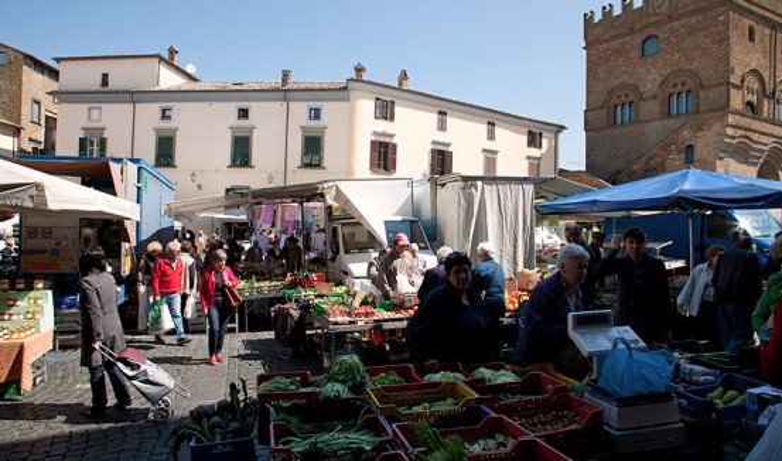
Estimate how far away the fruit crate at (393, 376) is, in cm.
364.1
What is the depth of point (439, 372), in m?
3.688
